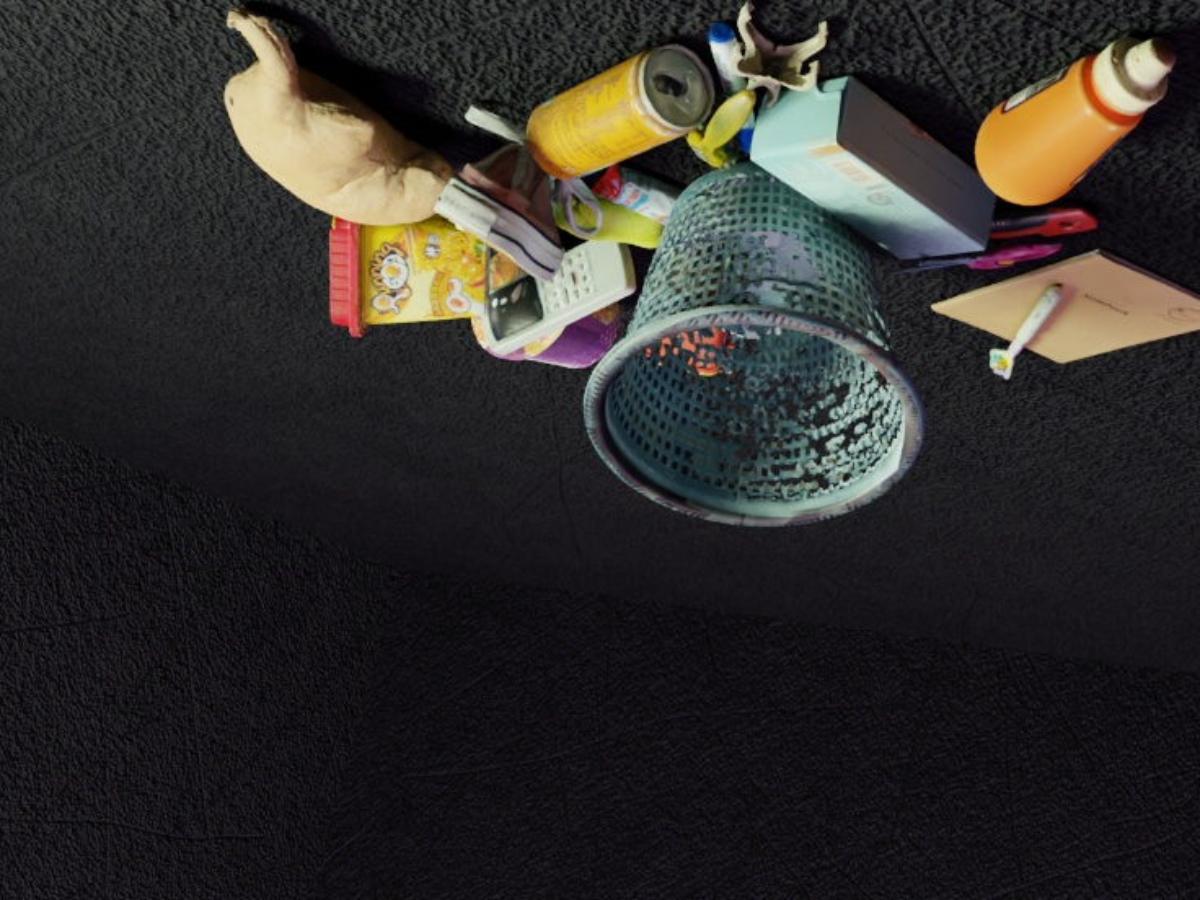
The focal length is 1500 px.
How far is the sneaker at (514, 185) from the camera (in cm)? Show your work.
Opposite edges: (444, 187), (571, 272)
Real size across the line of sight ≈ 11.3 cm
Size in the image = √((571 - 444)² + (272 - 187)²) = 153 px
Distance from the camera = focal length · real size / size in the image = 1500 · 11.3 / 153 = 110.8 cm
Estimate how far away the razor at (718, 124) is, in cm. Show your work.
Opposite edges: (694, 153), (758, 95)
Real size across the line of sight ≈ 5.6 cm
Size in the image = √((758 - 694)² + (153 - 95)²) = 86 px
Distance from the camera = focal length · real size / size in the image = 1500 · 5.6 / 86 = 97.7 cm
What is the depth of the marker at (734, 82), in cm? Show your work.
Opposite edges: (715, 22), (748, 152)
Real size across the line of sight ≈ 8.6 cm
Size in the image = √((748 - 715)² + (152 - 22)²) = 134 px
Distance from the camera = focal length · real size / size in the image = 1500 · 8.6 / 134 = 96.3 cm
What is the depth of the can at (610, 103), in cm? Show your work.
Opposite edges: (531, 153), (711, 73)
Real size across the line of sight ≈ 13.0 cm
Size in the image = √((711 - 531)² + (153 - 73)²) = 197 px
Distance from the camera = focal length · real size / size in the image = 1500 · 13.0 / 197 = 99.0 cm
